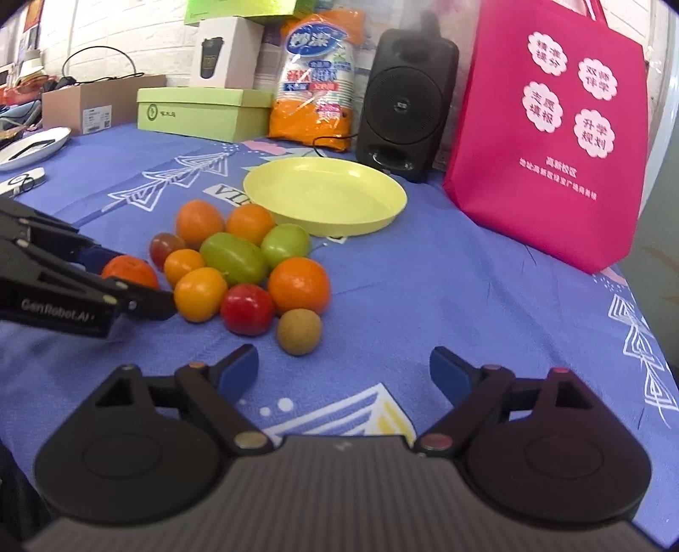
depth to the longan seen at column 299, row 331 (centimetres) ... 17
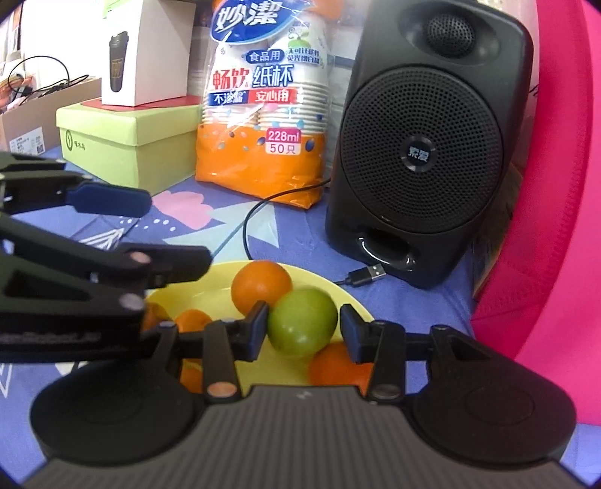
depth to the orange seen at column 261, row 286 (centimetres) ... 17
